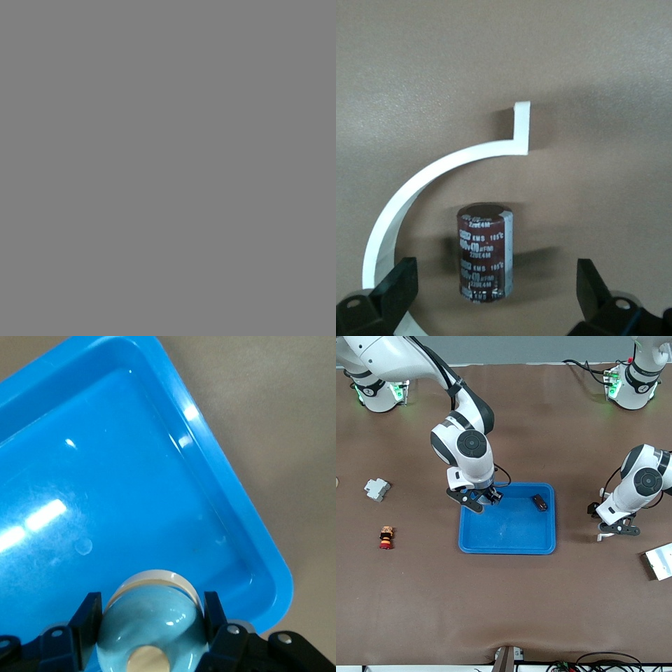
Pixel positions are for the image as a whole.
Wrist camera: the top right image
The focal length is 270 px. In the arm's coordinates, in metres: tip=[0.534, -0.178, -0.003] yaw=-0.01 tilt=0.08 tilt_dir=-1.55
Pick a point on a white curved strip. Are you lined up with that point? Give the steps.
White curved strip: pixel (411, 198)
Spot straight below the gripper: (496, 273)
Offset right in the picture ≈ -0.042 m
Offset up in the picture ≈ 0.053 m
Picture right, in the arm's axes = (cos(yaw), sin(yaw)) = (cos(-0.01), sin(-0.01)) = (1.000, -0.010)
Picture up, in the arm's axes = (-sin(yaw), cos(yaw)) = (0.010, 1.000)
Move = offset right × picture right + offset up × picture up = -0.042 × (1.000, -0.010) + 0.053 × (0.010, 1.000) = (-0.041, 0.053) m
Target = tip + move = (0.534, -0.178) + (-0.041, 0.053) = (0.493, -0.125) m
Distance to move = √((-0.041)² + 0.053²) = 0.067 m
Lined up (within 0.02 m)? 0.067 ≥ 0.02, so no
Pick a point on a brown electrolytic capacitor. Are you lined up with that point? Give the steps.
Brown electrolytic capacitor: pixel (486, 252)
Spot straight below the gripper: (496, 273)
Offset right in the picture ≈ -0.003 m
Offset up in the picture ≈ 0.026 m
Picture right, in the arm's axes = (cos(yaw), sin(yaw)) = (cos(-0.01), sin(-0.01)) = (1.000, -0.010)
Picture up, in the arm's axes = (-sin(yaw), cos(yaw)) = (0.010, 1.000)
Move = offset right × picture right + offset up × picture up = -0.003 × (1.000, -0.010) + 0.026 × (0.010, 1.000) = (-0.003, 0.026) m
Target = tip + move = (0.534, -0.178) + (-0.003, 0.026) = (0.531, -0.152) m
Distance to move = √((-0.003)² + 0.026²) = 0.026 m
Lined up (within 0.02 m)? 0.026 ≥ 0.02, so no
